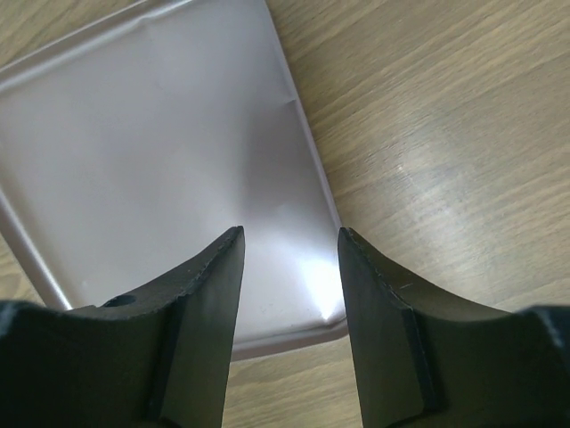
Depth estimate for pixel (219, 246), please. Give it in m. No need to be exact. 0.12 meters
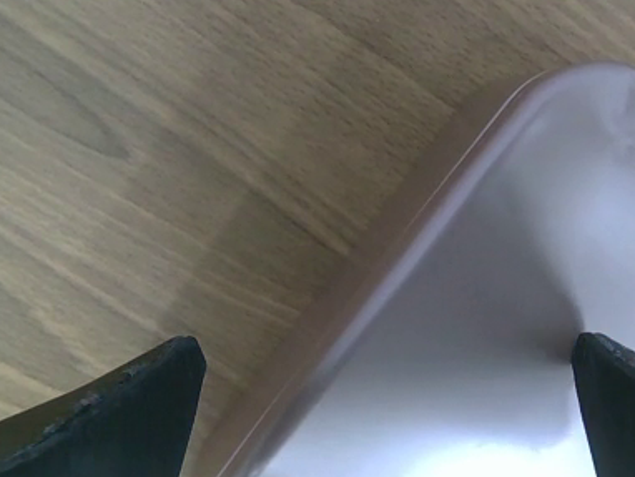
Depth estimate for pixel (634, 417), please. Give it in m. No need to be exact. 0.11 meters
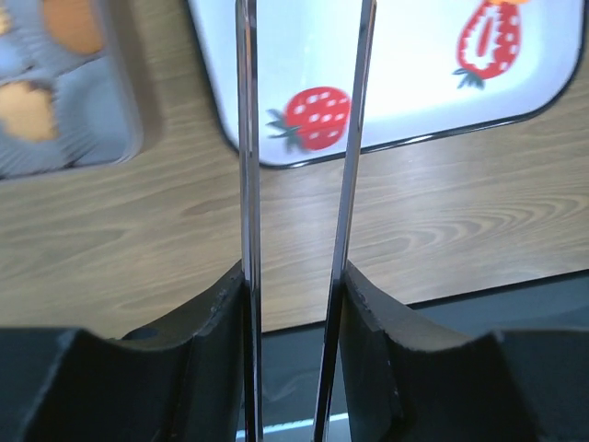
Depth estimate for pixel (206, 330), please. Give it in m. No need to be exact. 0.08 meters
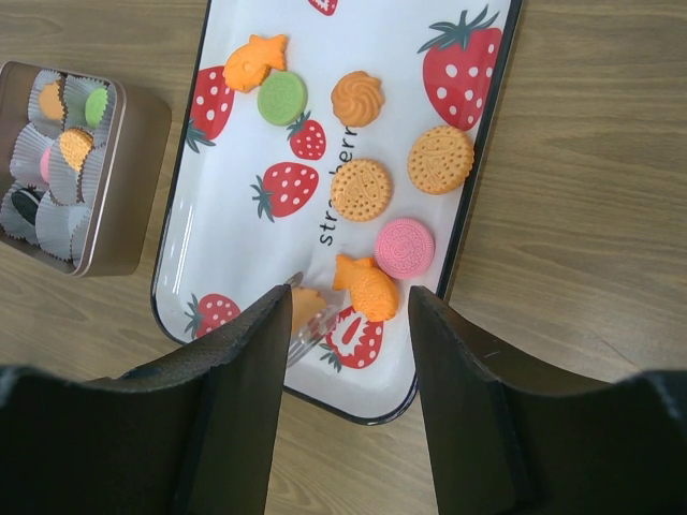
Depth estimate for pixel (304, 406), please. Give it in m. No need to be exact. 0.35 meters
